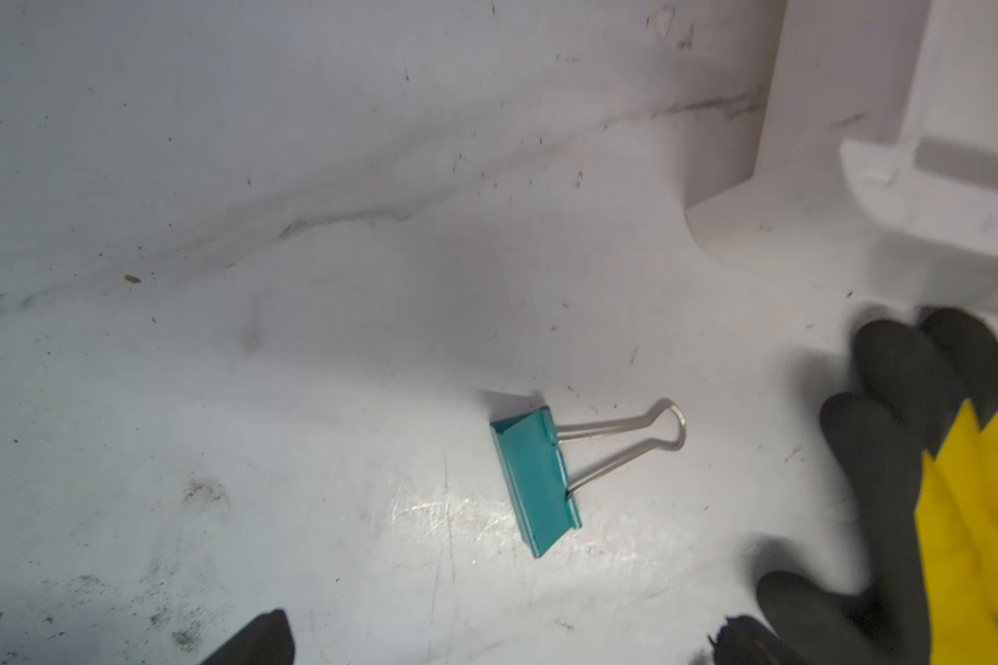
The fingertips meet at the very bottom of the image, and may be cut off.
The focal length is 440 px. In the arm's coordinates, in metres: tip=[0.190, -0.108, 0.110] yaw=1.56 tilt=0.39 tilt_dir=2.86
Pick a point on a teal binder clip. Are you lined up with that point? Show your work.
Teal binder clip: at (527, 437)
Spot straight below the gripper: (487, 492)
Offset right in the image ≈ 0.016 m
Offset up in the image ≈ 0.024 m
Image right, in the arm's axes = (cos(yaw), sin(yaw)) = (cos(1.56), sin(1.56)) = (0.011, 1.000)
Image up, in the arm's axes = (-sin(yaw), cos(yaw)) = (-1.000, 0.011)
Move = offset right × image right + offset up × image up = 0.016 × (0.011, 1.000) + 0.024 × (-1.000, 0.011) = (-0.024, 0.016) m
New position = tip + move = (0.190, -0.108) + (-0.024, 0.016) = (0.166, -0.092) m
Distance to move = √((-0.024)² + 0.016²) = 0.029 m
Lined up (within 0.02 m)? 0.029 ≥ 0.02, so no
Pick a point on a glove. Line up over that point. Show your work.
Glove: at (939, 646)
Spot straight below the gripper: (487, 492)
Offset right in the image ≈ 0.185 m
Offset up in the image ≈ -0.057 m
Image right, in the arm's axes = (cos(yaw), sin(yaw)) = (cos(1.56), sin(1.56)) = (0.011, 1.000)
Image up, in the arm's axes = (-sin(yaw), cos(yaw)) = (-1.000, 0.011)
Move = offset right × image right + offset up × image up = 0.185 × (0.011, 1.000) + (-0.057) × (-1.000, 0.011) = (0.059, 0.184) m
New position = tip + move = (0.190, -0.108) + (0.059, 0.184) = (0.249, 0.076) m
Distance to move = √(0.059² + 0.184²) = 0.193 m
Lined up already (within 0.02 m)? 0.193 ≥ 0.02, so no
